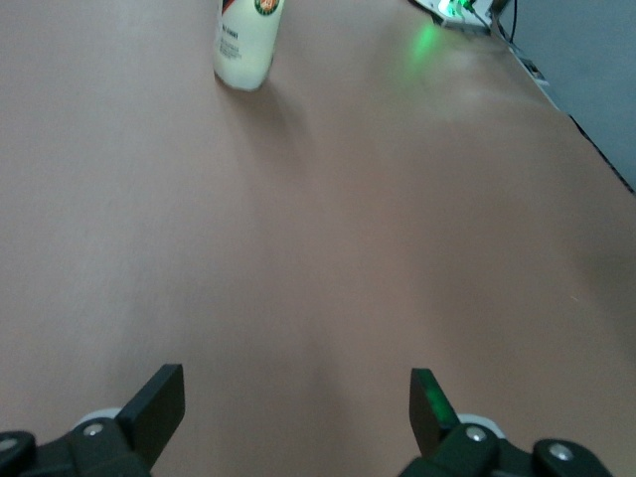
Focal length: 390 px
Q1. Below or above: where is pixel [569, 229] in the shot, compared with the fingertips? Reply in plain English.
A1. In the shot, pixel [569, 229] is above the fingertips.

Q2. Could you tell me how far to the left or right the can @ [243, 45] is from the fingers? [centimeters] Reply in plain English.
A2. Around 7.9 centimetres left.

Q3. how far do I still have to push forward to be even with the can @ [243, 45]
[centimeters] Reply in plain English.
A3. I'd say 30.1 centimetres.

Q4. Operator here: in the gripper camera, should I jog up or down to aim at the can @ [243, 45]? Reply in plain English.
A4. The gripper should go up.

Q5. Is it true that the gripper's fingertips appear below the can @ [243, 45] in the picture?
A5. Yes.

